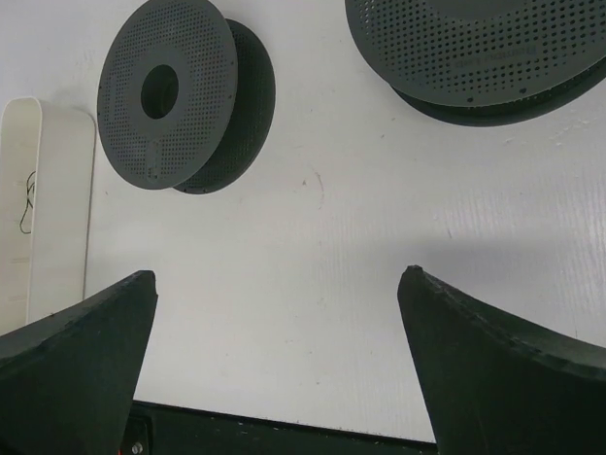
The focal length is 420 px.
finger-to-black spool seen at (186,81) gap ... 308 mm
